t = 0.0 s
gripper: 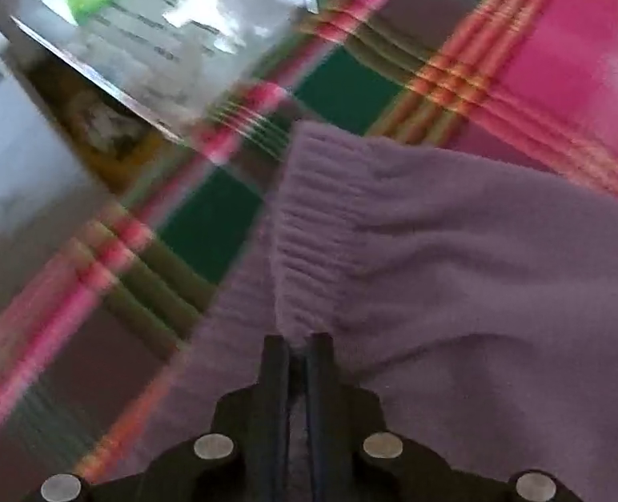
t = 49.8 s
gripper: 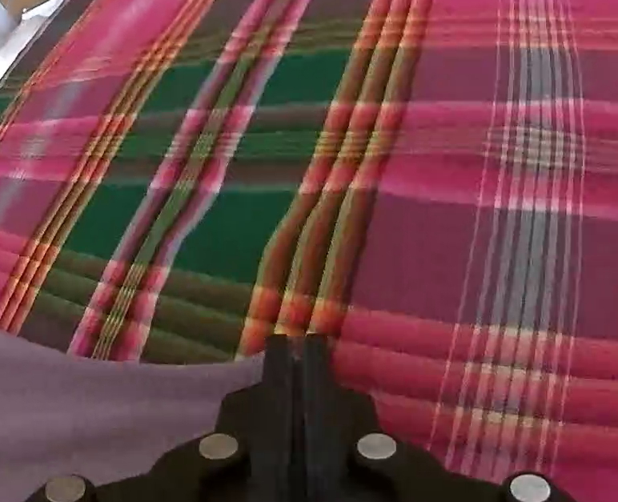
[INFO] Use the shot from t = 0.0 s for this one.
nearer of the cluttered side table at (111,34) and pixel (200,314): Pixel (200,314).
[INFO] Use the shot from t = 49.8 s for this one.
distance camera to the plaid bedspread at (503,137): 15.2 cm.
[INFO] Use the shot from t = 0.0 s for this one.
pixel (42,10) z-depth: 46.0 cm.
